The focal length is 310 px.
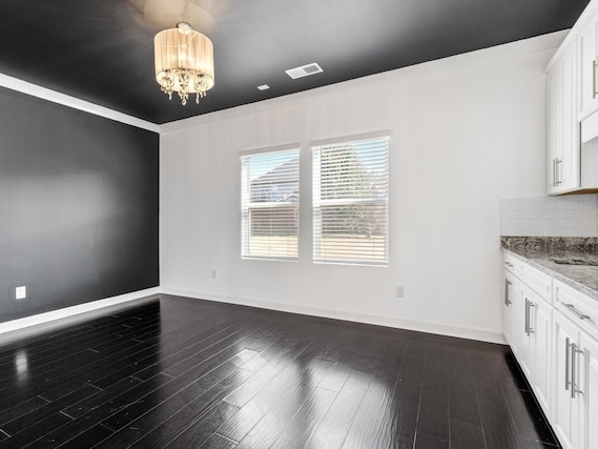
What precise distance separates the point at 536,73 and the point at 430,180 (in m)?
1.28

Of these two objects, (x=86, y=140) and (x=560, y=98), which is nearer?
(x=560, y=98)

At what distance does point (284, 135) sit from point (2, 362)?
148 inches

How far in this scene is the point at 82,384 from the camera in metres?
2.23

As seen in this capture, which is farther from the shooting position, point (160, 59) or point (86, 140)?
point (86, 140)

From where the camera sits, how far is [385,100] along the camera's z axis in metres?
3.59

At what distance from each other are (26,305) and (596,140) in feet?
18.2

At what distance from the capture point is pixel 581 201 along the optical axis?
2.78 meters

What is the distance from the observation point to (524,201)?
3002mm

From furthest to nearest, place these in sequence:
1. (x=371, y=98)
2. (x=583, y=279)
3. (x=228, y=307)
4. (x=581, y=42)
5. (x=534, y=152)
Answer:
(x=228, y=307)
(x=371, y=98)
(x=534, y=152)
(x=581, y=42)
(x=583, y=279)

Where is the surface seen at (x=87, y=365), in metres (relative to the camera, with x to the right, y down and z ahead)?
(-1.80, 1.20, 2.54)

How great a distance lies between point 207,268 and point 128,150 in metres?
2.21

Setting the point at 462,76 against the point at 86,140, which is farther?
the point at 86,140

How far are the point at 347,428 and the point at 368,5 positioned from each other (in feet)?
9.66

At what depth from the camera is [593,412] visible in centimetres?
129

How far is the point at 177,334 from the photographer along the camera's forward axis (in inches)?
128

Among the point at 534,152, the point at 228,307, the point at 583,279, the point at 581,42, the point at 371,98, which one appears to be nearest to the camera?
the point at 583,279

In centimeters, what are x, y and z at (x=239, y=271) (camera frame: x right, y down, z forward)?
(-89, 70, 451)

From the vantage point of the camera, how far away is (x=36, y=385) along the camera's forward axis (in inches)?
86.5

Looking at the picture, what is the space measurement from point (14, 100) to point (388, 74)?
14.1 ft

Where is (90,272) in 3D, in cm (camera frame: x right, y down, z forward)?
(-290, 67, 415)

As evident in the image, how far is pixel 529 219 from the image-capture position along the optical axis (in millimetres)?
2985

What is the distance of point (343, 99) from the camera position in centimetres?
382
